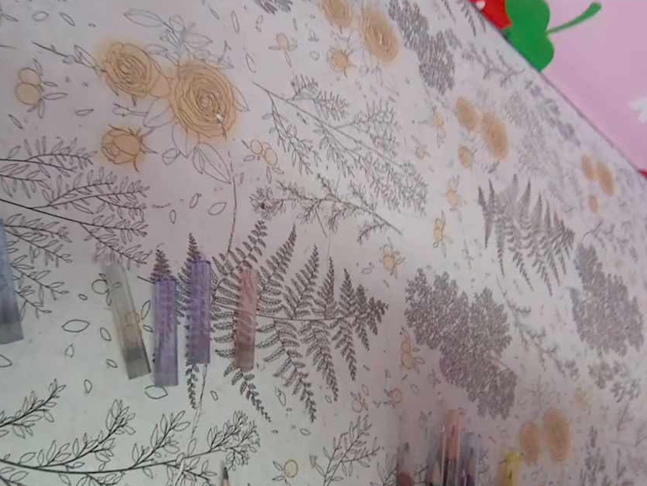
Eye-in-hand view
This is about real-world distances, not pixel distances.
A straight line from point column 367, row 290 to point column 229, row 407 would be 4.4 in long.
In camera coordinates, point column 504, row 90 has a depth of 19.2 in.
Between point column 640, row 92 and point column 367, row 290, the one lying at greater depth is point column 640, row 92.
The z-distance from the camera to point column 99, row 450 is 8.2 in.
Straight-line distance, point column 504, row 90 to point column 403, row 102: 5.9 in.
